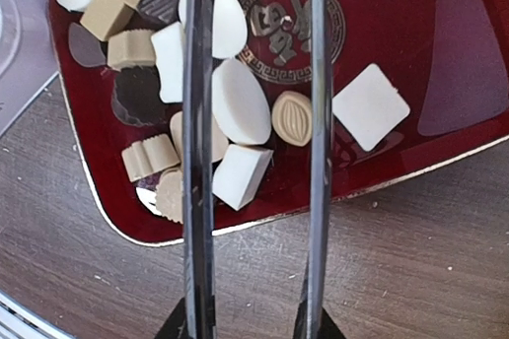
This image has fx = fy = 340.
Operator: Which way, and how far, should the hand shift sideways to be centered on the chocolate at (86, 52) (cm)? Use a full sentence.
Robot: The lateral offset of the chocolate at (86, 52) from the gripper fingertips is 8.6 cm to the left.
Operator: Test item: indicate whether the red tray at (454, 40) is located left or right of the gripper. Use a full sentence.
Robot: Horizontally, the red tray at (454, 40) is offset from the gripper to the right.
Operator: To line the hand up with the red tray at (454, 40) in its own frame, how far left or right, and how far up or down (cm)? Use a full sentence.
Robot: Aligning the claw with the red tray at (454, 40) in the tool frame takes 10.2 cm to the right and 7.2 cm up.
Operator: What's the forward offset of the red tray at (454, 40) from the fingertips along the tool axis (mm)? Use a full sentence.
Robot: The approach depth from the fingertips to the red tray at (454, 40) is about 83 mm.
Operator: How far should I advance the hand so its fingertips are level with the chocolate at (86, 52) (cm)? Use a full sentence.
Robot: The approach-axis offset between the TCP and the chocolate at (86, 52) is 10.3 cm.
